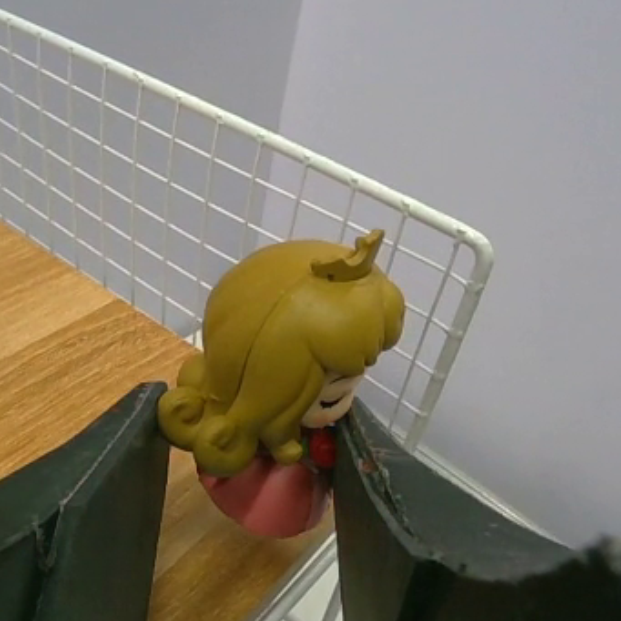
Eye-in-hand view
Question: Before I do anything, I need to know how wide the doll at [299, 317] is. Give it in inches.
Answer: It's about 1.1 inches across.

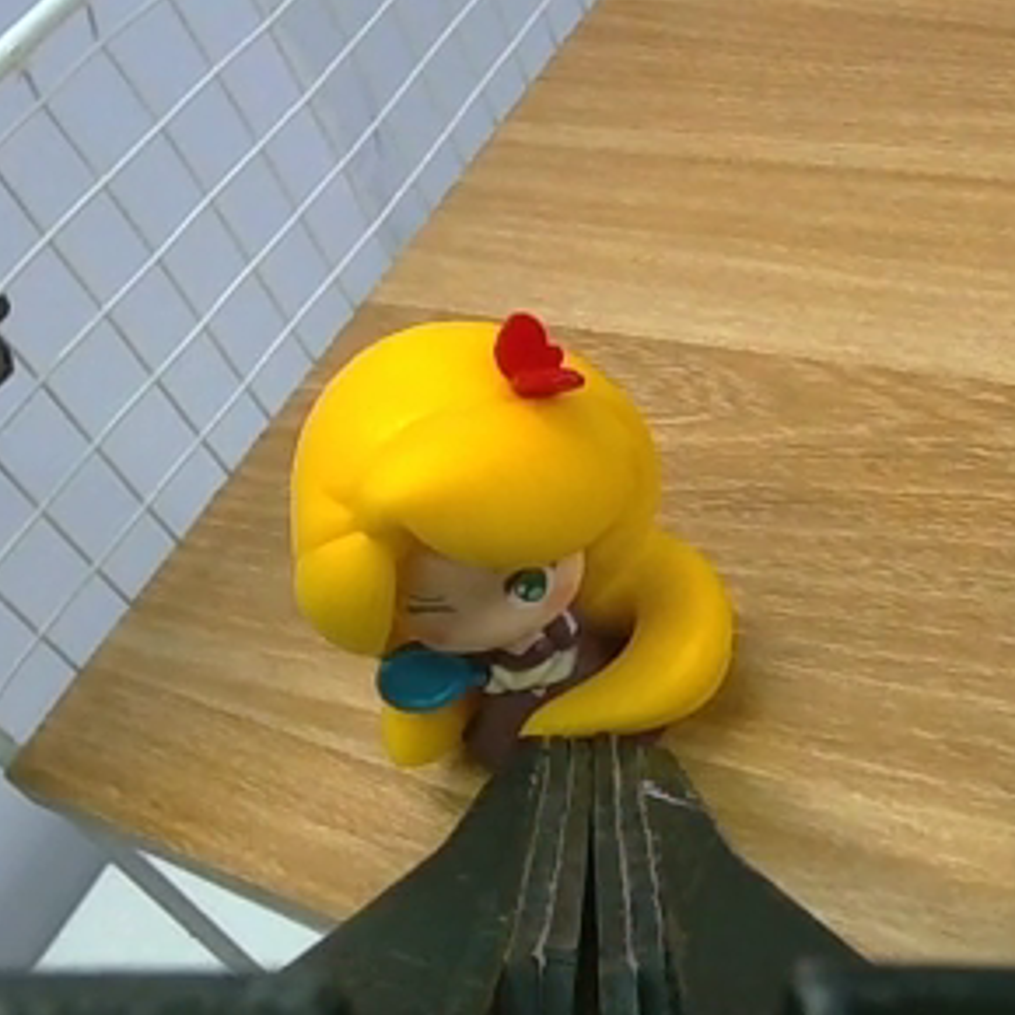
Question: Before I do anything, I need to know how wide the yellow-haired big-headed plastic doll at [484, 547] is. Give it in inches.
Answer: It's about 1.4 inches across.

